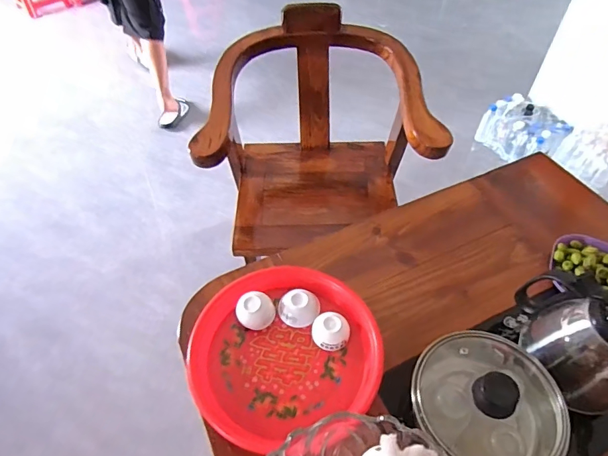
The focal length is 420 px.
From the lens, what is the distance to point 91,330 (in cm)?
141.3

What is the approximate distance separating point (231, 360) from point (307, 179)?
0.80 metres

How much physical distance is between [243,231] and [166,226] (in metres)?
0.65

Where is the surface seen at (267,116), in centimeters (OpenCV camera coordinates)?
(-17.4, -53.4, 201.4)

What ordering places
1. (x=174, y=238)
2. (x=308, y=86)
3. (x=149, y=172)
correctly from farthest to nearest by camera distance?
(x=149, y=172)
(x=174, y=238)
(x=308, y=86)

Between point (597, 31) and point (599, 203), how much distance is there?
1260mm

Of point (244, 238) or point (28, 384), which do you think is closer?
point (244, 238)

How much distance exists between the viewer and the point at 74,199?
5.938 feet

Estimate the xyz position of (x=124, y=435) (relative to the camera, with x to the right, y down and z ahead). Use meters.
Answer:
(-0.499, 0.577, 1.176)

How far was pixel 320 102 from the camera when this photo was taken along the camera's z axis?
51.11 inches

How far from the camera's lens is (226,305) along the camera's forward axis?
0.62m

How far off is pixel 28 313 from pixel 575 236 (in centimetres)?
163.8

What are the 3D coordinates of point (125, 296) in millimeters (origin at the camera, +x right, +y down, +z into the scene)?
(-620, 238, 1466)

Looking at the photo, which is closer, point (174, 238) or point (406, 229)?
point (406, 229)

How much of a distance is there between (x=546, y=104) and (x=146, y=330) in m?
1.85

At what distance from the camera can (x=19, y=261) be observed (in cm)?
162.1

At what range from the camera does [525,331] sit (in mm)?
571

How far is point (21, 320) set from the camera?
4.808 ft

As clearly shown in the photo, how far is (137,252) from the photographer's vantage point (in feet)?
5.08

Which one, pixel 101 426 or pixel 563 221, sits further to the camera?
pixel 101 426

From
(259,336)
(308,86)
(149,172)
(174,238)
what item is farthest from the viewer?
(149,172)

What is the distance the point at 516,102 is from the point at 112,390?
1873mm

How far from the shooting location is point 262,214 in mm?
1205
